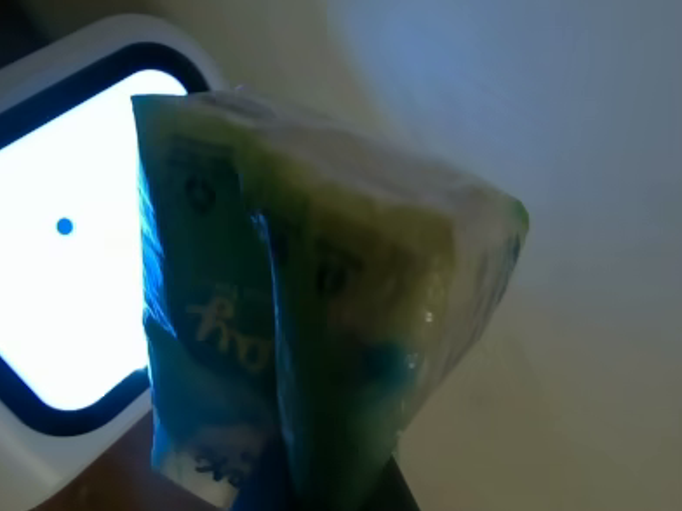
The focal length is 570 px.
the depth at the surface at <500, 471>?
12.0 inches
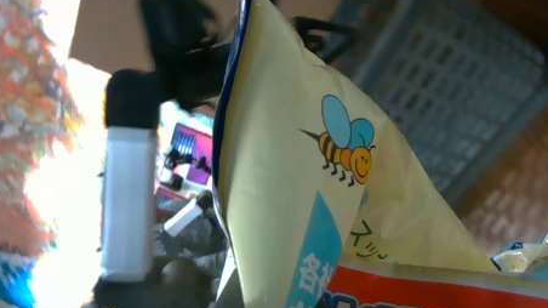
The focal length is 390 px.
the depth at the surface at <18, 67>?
88.7 inches
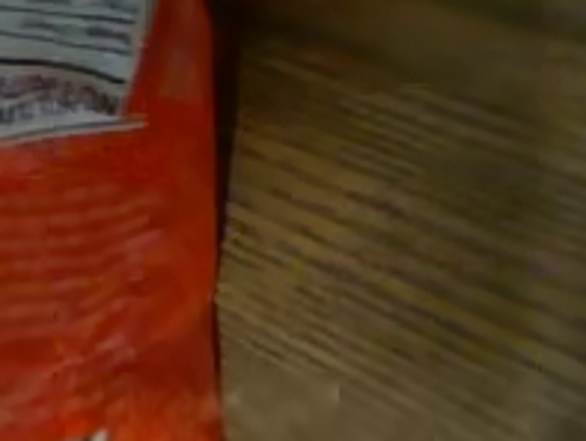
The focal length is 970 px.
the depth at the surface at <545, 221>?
4.0 inches
